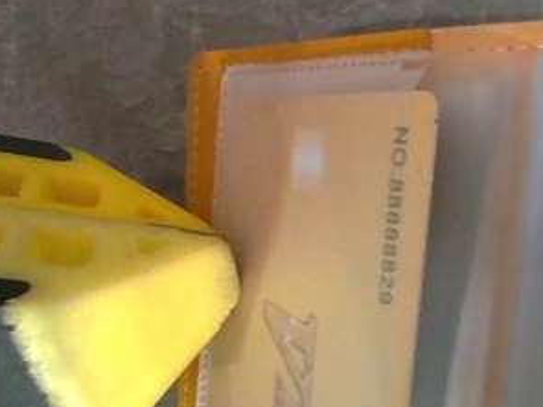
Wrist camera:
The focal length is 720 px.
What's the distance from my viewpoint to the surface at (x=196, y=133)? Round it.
Approximately 0.15 metres.
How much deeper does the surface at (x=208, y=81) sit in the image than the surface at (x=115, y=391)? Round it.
Approximately 0.03 metres.
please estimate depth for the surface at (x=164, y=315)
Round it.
Approximately 0.12 metres.
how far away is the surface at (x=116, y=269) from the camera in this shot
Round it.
Approximately 0.11 metres.
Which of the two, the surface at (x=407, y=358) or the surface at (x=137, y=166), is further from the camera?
The surface at (x=137, y=166).
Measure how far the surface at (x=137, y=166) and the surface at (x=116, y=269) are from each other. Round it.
Approximately 0.06 metres.
